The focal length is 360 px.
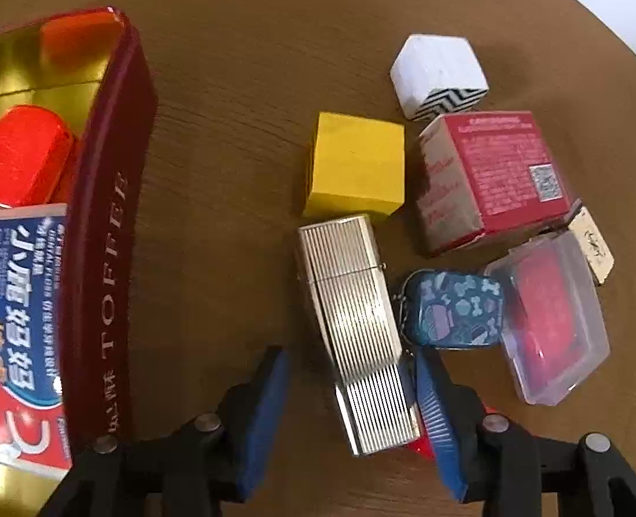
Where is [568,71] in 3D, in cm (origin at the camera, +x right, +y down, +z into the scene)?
(17.6, -13.6, 18.3)

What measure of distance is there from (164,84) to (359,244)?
11.4cm

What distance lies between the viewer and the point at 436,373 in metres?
0.095

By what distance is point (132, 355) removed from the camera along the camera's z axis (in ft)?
0.386

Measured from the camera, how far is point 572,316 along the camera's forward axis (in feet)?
0.393

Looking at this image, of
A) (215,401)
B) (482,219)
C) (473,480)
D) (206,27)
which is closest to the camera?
(473,480)

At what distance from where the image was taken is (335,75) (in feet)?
0.488

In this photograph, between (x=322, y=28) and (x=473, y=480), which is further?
(x=322, y=28)

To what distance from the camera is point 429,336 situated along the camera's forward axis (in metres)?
0.111

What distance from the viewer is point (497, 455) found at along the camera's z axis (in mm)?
63

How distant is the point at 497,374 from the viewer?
137mm

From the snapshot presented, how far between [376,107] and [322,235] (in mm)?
76

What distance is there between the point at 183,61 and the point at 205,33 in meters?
0.020

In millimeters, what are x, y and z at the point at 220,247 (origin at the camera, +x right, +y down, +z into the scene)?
(-36, -4, 129)

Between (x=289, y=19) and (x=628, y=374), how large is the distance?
28.5 cm

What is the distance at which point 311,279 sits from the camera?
110 mm

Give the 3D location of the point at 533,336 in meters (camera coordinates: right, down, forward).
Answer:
(0.082, 0.031, 0.117)

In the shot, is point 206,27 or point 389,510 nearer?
point 389,510

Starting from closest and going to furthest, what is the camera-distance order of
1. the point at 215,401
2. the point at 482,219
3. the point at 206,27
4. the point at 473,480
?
the point at 473,480
the point at 482,219
the point at 215,401
the point at 206,27

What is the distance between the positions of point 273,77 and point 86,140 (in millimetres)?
90

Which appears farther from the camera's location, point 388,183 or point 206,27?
point 206,27

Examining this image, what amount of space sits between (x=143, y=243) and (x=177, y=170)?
0.104 ft

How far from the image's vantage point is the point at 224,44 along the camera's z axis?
14.4cm
